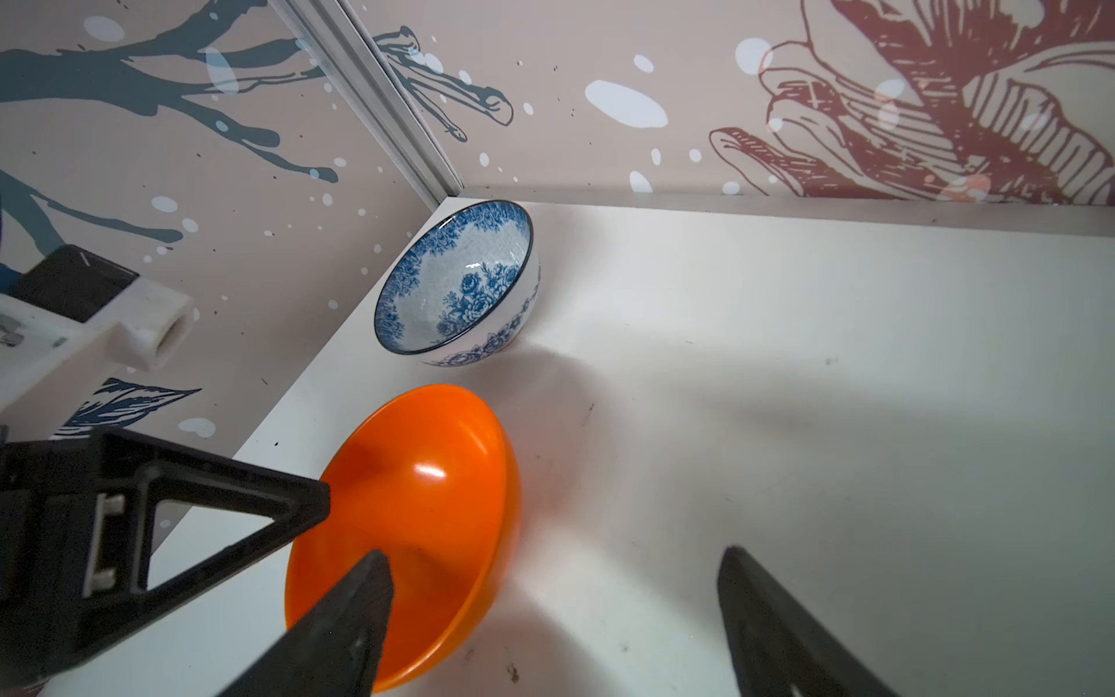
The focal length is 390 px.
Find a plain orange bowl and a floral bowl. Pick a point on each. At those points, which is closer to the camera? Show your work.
Plain orange bowl: pixel (420, 475), depth ≈ 20.6 cm
Floral bowl: pixel (455, 306), depth ≈ 29.6 cm
Compare the depths: 20.6 < 29.6
Closer to the camera: plain orange bowl
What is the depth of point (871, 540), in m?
0.139
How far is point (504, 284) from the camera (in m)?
0.287
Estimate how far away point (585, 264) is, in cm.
28.2
